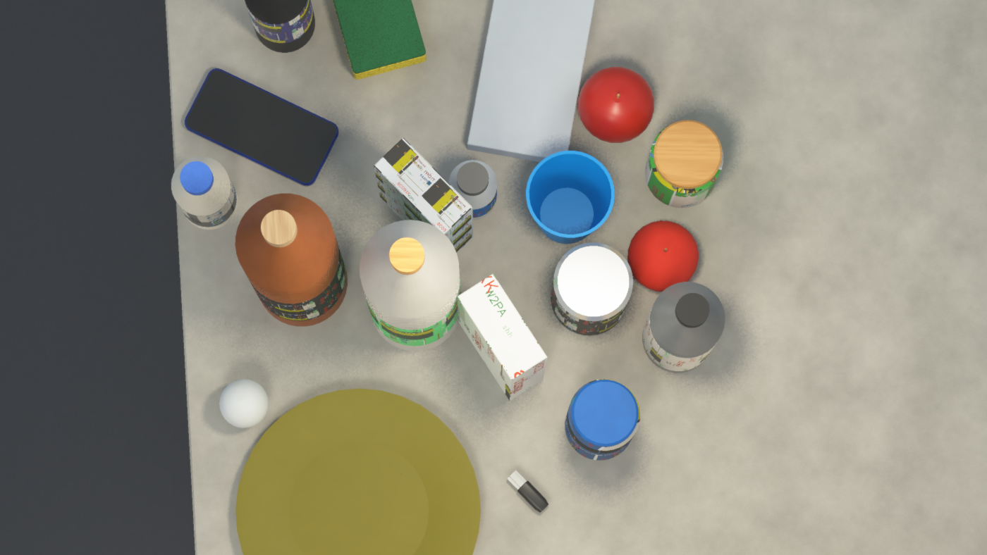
How far does the camera sit from the jar located at <602, 419>, in metres?

around 2.50 m

What's the straight distance from the box located at <423, 194> over to the jar located at <602, 419>, in metres?

around 0.26 m

Quick one: depth of the can located at <591, 289>, in metres?

around 2.54 m

How far back from the lens is the spot at pixel <486, 146>, in metres?

around 2.65 m

How far does the spot at pixel <314, 498> lie from the point of view of this shot, in metres?

around 2.62 m

Checking: how far is the spot at pixel <43, 533> from my camera right now, in metres?

around 3.45 m

Is the spot at pixel <221, 218> less than 5.8 m out from the lens?

yep

Where along the depth axis is the box located at <423, 194>, counting from the camera, in metres?

around 2.50 m

